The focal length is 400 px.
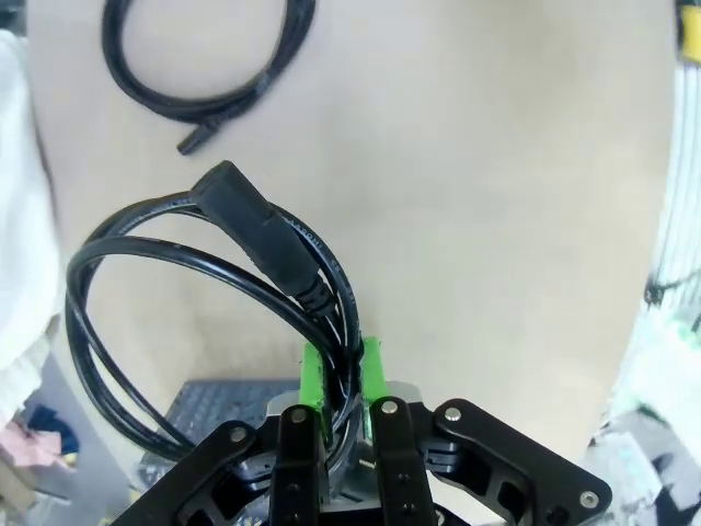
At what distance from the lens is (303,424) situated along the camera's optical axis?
10.2 centimetres

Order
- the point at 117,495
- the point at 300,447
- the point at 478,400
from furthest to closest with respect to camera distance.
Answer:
the point at 117,495 > the point at 478,400 > the point at 300,447

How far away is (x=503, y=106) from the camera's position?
0.901 feet

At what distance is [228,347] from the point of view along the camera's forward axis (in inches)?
14.73

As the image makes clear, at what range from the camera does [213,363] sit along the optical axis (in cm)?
38.4

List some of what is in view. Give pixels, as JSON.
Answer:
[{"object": "coiled cable", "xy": [268, 235]}]

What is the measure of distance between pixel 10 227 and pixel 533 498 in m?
0.408

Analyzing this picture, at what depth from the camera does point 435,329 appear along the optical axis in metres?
0.366

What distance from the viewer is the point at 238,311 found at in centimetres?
35.6

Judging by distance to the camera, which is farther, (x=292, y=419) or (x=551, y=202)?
(x=551, y=202)

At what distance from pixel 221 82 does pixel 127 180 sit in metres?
0.118

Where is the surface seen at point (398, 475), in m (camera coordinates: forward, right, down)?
(0.082, 0.010, 0.047)

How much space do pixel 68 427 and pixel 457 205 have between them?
2.590 m

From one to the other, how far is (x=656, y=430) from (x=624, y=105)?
250.8 cm

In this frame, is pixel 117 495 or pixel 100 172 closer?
pixel 100 172

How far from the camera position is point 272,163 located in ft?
0.969

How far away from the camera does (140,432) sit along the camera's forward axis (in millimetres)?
153

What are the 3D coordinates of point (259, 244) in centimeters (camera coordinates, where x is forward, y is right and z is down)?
(11.4, -2.7, -0.7)
